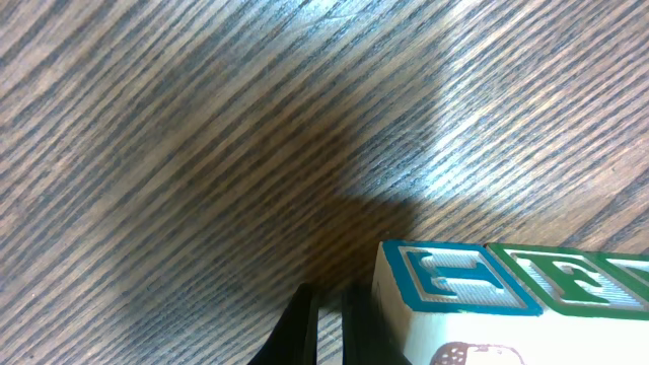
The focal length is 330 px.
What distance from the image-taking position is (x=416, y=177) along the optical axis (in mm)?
86

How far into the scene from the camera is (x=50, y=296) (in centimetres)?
9.4

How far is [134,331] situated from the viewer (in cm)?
9.9

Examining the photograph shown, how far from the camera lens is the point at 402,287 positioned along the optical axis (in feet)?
0.224

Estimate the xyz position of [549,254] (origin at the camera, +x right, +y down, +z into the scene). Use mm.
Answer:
(60, 19, 88)

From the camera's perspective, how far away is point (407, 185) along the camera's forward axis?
86 millimetres

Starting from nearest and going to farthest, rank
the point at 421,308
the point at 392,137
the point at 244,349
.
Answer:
the point at 421,308 → the point at 392,137 → the point at 244,349

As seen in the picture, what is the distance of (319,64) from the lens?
3.00 inches

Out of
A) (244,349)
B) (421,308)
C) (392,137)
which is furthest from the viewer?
(244,349)

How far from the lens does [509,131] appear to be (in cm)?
8.3

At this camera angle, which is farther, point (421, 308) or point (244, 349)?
point (244, 349)

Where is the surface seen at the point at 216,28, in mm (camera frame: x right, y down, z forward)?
(-25, -35, 73)

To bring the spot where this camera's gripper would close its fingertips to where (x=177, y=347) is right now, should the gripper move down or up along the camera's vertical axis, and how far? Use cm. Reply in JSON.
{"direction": "down", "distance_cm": 1.7}

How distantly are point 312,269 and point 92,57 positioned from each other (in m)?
0.075

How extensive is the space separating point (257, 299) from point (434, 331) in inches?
2.12

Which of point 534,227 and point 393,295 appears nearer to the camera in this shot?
point 393,295

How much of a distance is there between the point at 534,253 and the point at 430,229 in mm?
28

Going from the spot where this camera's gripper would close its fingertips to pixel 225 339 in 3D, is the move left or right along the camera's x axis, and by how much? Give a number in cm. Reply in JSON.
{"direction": "left", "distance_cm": 3.0}

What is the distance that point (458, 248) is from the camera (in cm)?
8.8

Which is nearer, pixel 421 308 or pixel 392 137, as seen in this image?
pixel 421 308

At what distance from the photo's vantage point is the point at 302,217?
8.8 cm

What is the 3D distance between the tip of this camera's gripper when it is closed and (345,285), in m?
0.008

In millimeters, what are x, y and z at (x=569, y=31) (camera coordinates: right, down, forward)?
(56, -35, 75)

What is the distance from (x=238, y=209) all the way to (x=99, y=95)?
0.138 feet

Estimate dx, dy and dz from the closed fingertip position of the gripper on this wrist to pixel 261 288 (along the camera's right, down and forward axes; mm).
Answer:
(-18, -3, 0)

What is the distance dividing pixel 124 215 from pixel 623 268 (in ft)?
0.435
